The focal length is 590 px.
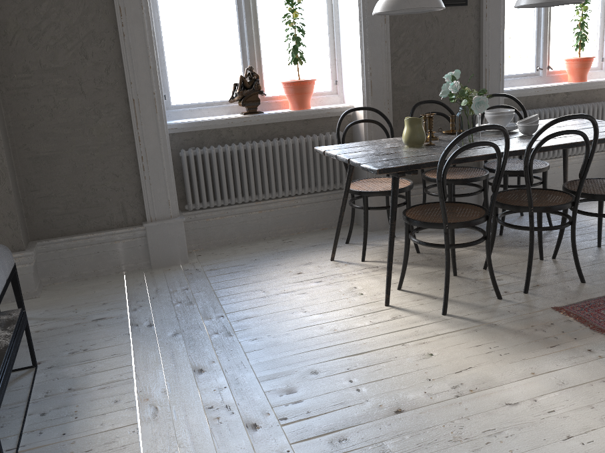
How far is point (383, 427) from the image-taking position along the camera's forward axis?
2060 millimetres

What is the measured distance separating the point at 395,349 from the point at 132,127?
7.08 feet

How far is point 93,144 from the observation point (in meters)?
3.64

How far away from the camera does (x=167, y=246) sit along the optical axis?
3871 mm

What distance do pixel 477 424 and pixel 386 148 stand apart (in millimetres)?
1756

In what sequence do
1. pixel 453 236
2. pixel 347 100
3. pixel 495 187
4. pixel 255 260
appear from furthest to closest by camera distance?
pixel 347 100, pixel 255 260, pixel 453 236, pixel 495 187

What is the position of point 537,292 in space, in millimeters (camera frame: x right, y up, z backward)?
(1220, -345, -3046)

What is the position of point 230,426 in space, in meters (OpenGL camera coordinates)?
(-0.26, -0.72, -2.14)

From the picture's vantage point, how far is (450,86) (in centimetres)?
310

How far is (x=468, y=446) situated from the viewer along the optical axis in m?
1.93

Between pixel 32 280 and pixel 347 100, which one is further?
pixel 347 100

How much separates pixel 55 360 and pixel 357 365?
1390 millimetres

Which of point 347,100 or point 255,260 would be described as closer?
point 255,260

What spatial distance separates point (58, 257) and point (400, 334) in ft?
7.30

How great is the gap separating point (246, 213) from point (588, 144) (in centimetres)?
228

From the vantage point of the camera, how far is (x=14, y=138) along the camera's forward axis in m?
3.50

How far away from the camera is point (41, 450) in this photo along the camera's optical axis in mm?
2104

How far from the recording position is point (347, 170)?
3903 millimetres

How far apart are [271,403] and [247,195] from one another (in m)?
2.08

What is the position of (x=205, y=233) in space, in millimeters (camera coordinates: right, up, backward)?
(-683, -49, -4194)

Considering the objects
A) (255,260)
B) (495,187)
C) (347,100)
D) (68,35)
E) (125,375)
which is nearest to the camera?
(125,375)

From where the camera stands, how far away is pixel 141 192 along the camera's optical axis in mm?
3794

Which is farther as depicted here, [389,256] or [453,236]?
[453,236]
